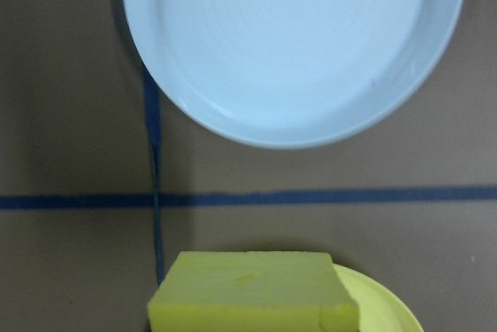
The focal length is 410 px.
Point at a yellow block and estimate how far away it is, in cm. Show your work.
Location: (245, 322)
Endpoints: (150, 322), (358, 322)
Span in pixels = 358 - 150 = 208 px
Physical span ~ 6.0 cm
Distance from the camera = focal length * physical span / span in pixels = 410 * 6.0 / 208 = 11.8 cm
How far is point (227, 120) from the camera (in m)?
0.259
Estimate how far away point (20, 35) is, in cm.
26.1
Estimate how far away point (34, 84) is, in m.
0.268
